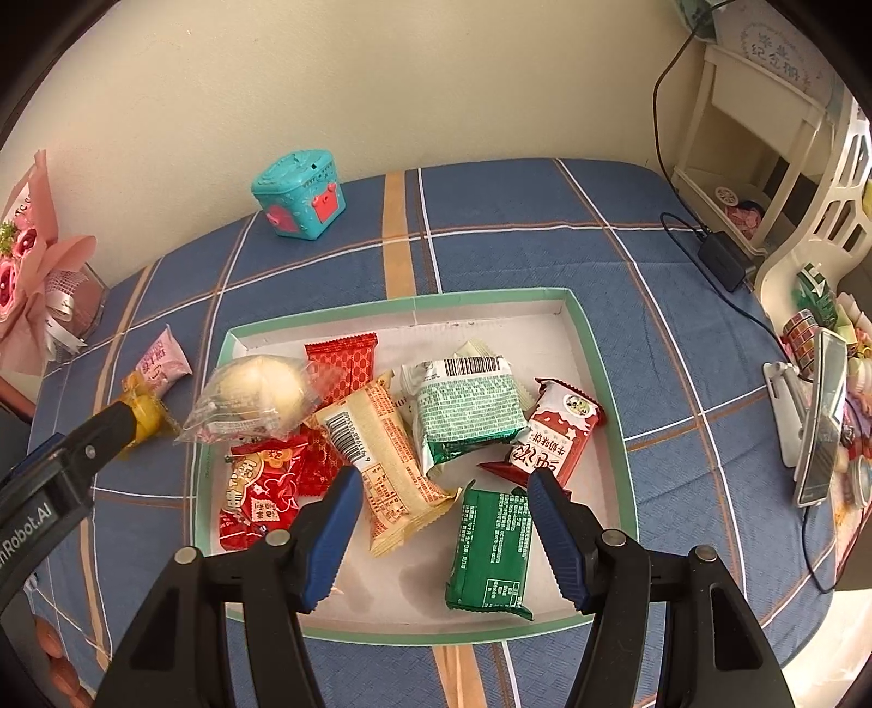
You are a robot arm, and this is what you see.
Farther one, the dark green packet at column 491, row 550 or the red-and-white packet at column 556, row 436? The red-and-white packet
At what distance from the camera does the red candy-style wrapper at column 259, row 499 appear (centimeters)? Approximately 17.4 cm
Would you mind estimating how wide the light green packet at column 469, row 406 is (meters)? Approximately 0.060 m
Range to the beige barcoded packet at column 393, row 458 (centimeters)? Approximately 17.7 cm
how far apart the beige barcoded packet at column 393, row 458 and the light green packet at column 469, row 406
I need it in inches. Approximately 2.0 in
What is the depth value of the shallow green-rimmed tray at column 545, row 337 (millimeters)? Approximately 254 mm
